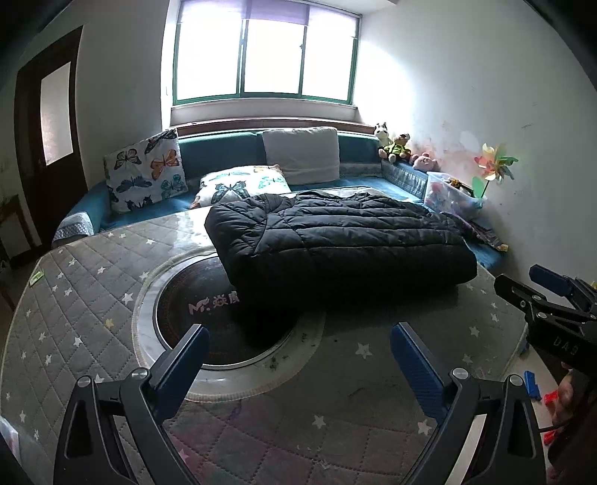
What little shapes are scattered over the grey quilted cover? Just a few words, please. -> Small white stars
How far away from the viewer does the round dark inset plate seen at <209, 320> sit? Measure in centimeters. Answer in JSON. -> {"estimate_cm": 32}
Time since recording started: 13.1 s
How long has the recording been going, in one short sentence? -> The recording has been going for 13.1 seconds.
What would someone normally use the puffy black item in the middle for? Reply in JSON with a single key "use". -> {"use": "keeping warm"}
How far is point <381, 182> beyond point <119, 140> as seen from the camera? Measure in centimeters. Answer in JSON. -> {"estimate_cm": 74}
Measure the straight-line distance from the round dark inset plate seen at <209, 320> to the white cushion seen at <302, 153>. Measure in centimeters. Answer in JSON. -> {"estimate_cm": 148}
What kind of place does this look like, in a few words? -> A home living room
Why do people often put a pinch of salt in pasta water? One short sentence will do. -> Salt in the water seasons the pasta as it cooks.
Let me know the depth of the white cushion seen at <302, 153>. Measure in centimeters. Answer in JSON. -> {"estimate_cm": 153}
